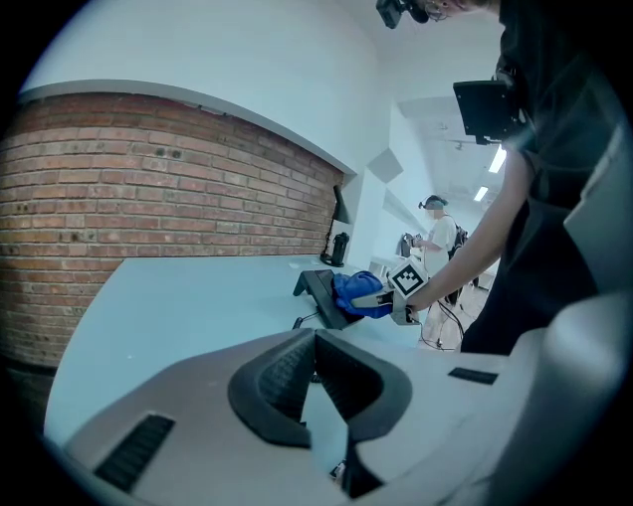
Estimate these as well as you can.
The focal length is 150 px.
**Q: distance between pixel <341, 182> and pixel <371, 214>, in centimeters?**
approx. 37.1 centimeters

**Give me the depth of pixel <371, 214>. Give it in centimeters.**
approx. 122.9 centimeters

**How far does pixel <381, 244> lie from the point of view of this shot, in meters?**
approx. 2.147 meters

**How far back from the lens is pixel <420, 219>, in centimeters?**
approx. 293.7 centimeters

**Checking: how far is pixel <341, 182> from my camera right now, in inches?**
approx. 44.9 inches

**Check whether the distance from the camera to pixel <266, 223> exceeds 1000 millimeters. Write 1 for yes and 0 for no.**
0

